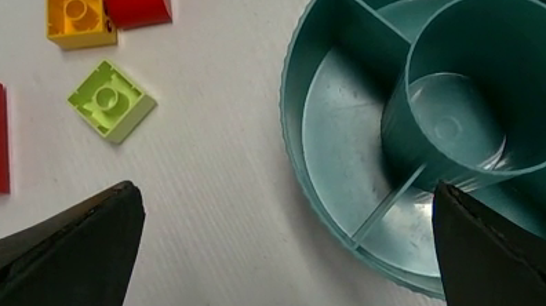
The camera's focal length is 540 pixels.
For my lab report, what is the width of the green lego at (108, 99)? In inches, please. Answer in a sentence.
The estimated width of the green lego at (108, 99) is 1.4 inches.

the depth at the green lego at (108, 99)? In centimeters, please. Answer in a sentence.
The distance between the lens and the green lego at (108, 99) is 29.4 centimeters.

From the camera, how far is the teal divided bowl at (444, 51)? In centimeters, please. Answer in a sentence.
Measured from the camera, the teal divided bowl at (444, 51) is 23.6 centimeters away.

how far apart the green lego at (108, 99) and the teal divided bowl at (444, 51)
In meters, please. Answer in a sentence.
In the real scene, the green lego at (108, 99) and the teal divided bowl at (444, 51) are separated by 0.179 meters, point to point.

